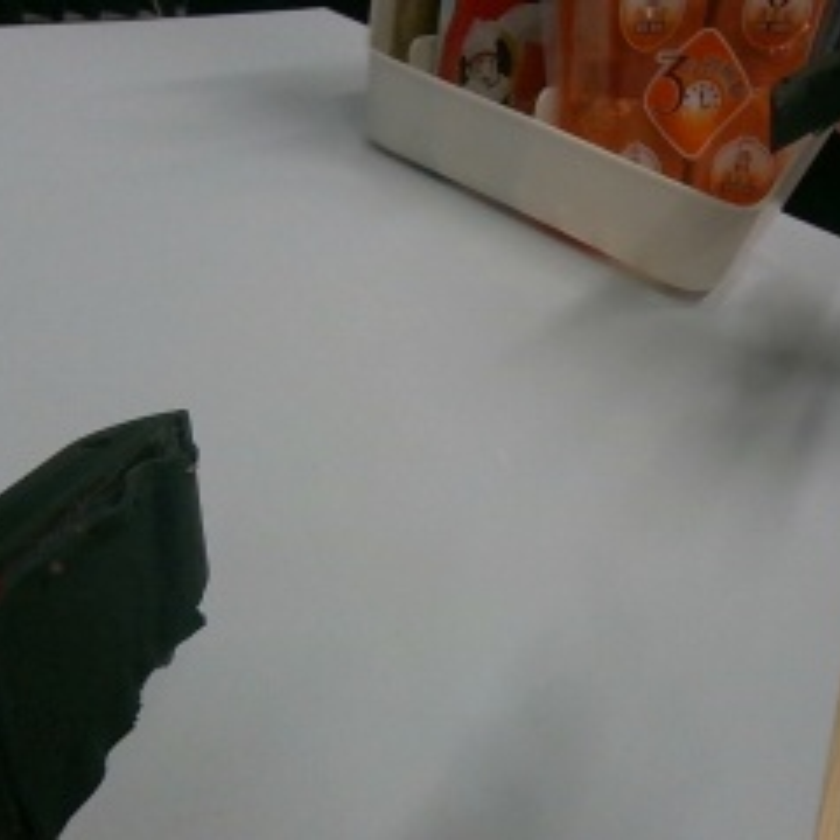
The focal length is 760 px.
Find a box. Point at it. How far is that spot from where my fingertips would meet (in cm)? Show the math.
Where the fingertips would meet: at (558, 471), depth ~ 11.4 cm
Box: at (666, 229), depth ~ 35.3 cm
Ahead = object depth - fingertip depth = 35.3 - 11.4 = 23.9 cm
Right of the fingertips ~ 7.1 cm
Down from the fingertips ~ -9.7 cm
Total distance = sqrt(ahead**2 + right**2 + down**2) = sqrt(23.9**2 + 7.1**2 + (-9.7)**2) = 26.8 cm
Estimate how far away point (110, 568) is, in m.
0.070
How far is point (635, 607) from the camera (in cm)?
21.5
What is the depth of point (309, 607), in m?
0.186
